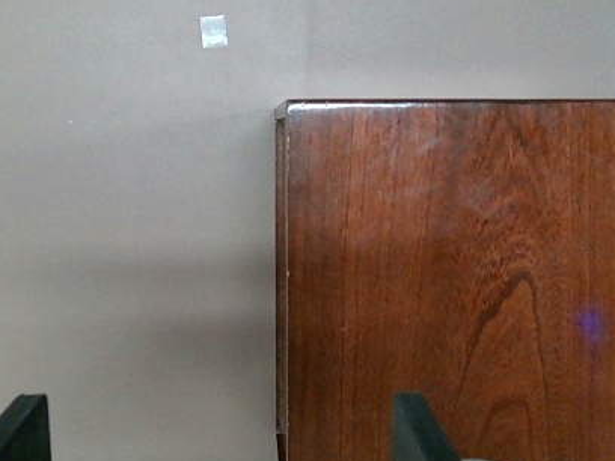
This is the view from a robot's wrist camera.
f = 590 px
[request] Need depth of the point at 140,45 from the camera. Report lengths in millimetres. No need to be exact. Just the number.
[reply] 544
[request] Need depth of the point at 30,133 from the camera. Report lengths in millimetres. No need to be exact. Just the number.
[reply] 548
[request] Need depth of the point at 65,276 from the camera. Report lengths in millimetres. No need to be exact. Just the number.
[reply] 576
[request] Need depth of the point at 567,247 from the camera. Report lengths in millimetres. No need to be exact. Just the number.
[reply] 402
[request] Need depth of the point at 175,323 from the camera. Report lengths in millimetres. No need to be exact. Just the number.
[reply] 597
[request] Need depth of the point at 357,335 from the camera. Report lengths in millimetres. No need to be exact. Just the number.
[reply] 396
[request] Now find how far the point at 357,335 is from the point at 175,323. Report lengths in millimetres. No need to be exact. Just the number.
[reply] 263
